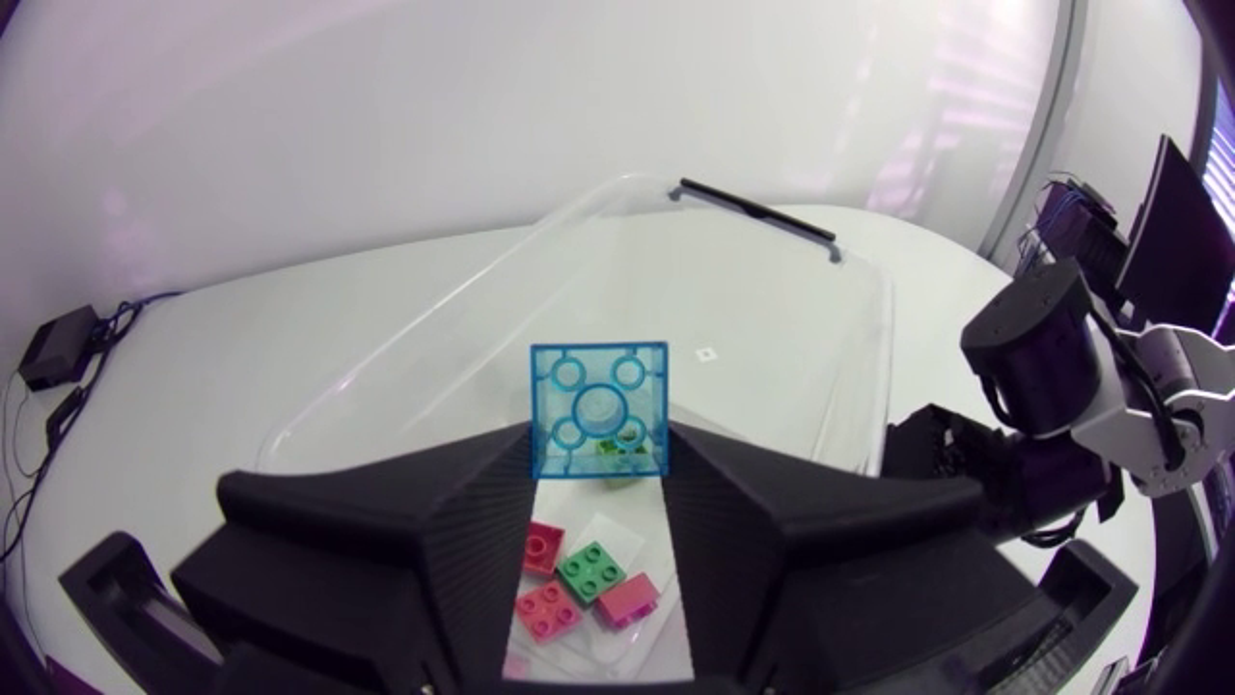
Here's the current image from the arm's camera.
Prompt: which way does the green brick at pixel column 589, row 572 move in the image to get to the translucent blue brick at pixel column 599, row 383, up or down?
Response: up

Prompt: Is a gripper opening of 5.9 cm too small to fit around the translucent blue brick at pixel column 599, row 383? Return a boolean.
Response: false

Prompt: Against the green brick at pixel column 589, row 572, is the translucent blue brick at pixel column 599, row 383 nearer to or farther from the camera? Reply closer or farther.
Response: closer

